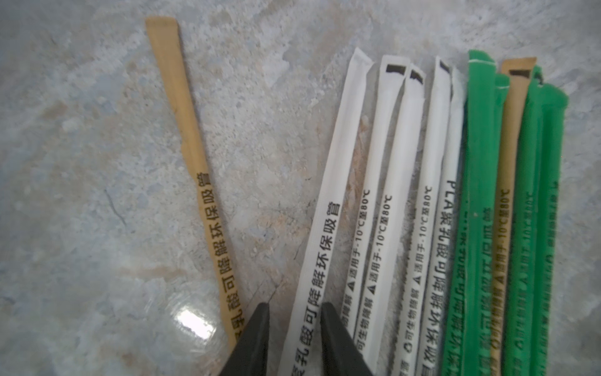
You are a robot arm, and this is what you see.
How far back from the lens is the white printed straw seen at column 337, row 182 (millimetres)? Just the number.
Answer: 107
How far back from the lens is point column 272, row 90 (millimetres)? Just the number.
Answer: 113
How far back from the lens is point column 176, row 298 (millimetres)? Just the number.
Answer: 97
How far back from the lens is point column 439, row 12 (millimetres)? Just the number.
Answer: 128
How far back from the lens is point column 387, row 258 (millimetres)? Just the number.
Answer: 102
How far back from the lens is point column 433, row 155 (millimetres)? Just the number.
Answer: 110
